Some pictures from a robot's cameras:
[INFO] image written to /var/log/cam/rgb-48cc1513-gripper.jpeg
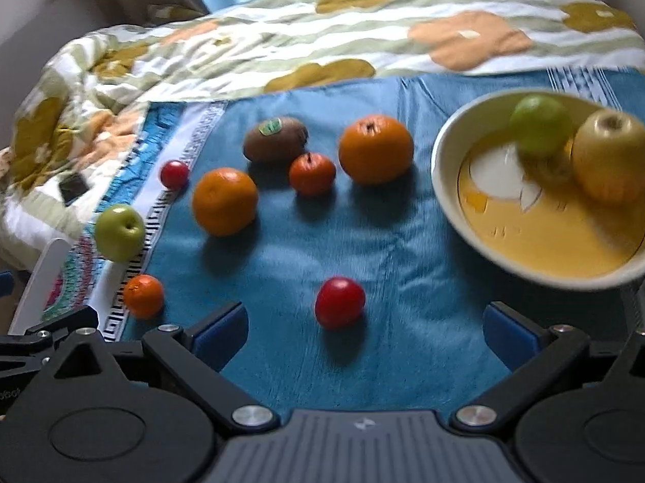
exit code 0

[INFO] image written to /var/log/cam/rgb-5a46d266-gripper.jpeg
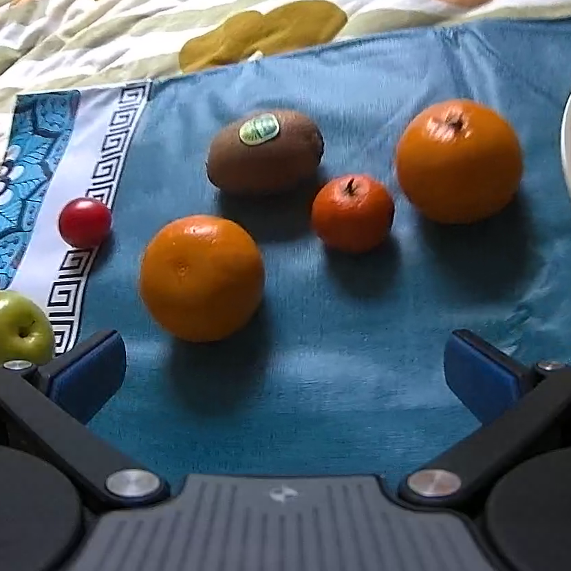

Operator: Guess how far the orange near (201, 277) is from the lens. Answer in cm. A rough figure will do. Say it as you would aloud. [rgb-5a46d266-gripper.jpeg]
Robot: twenty-two centimetres
